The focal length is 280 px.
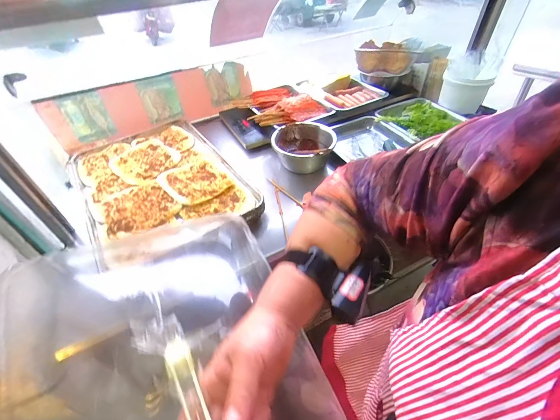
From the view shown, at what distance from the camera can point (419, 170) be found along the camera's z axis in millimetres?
254

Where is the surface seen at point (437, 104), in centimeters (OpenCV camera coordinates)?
(62.2, -41.6, 109.7)

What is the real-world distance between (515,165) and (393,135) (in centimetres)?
88.2

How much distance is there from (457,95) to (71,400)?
1.463 meters

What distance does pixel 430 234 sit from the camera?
0.792 feet

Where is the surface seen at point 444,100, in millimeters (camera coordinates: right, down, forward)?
(631, -419, 1067)

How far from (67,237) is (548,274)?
883mm

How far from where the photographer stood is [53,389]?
0.562 metres

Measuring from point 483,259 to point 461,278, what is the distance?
2.2 cm

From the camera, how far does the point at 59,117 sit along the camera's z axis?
94.4 cm

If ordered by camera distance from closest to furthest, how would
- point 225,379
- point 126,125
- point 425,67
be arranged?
1. point 225,379
2. point 126,125
3. point 425,67

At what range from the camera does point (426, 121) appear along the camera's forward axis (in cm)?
105.6

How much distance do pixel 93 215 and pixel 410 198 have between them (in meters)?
0.780

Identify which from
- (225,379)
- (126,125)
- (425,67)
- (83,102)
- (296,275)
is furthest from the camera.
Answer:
(425,67)

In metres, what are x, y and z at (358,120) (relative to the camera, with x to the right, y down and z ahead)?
(0.294, -0.334, 1.035)

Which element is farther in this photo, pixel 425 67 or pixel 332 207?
pixel 425 67

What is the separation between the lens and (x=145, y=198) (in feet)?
2.507

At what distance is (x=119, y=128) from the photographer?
1.052 metres

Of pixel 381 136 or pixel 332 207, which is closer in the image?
pixel 332 207

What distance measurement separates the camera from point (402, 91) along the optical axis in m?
1.251

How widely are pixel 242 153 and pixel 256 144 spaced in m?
0.059

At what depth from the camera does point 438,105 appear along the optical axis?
3.605ft

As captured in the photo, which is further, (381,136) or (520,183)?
(381,136)
